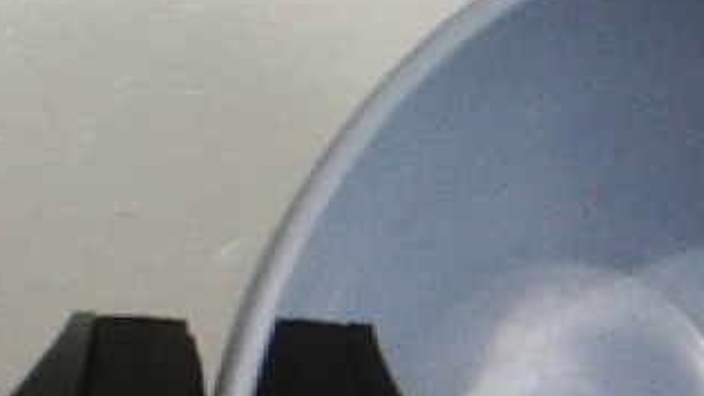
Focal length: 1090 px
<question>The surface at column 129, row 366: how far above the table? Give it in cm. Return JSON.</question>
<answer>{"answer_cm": 15.5}</answer>
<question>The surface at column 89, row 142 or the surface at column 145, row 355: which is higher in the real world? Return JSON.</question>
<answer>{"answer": "surface at column 145, row 355"}</answer>
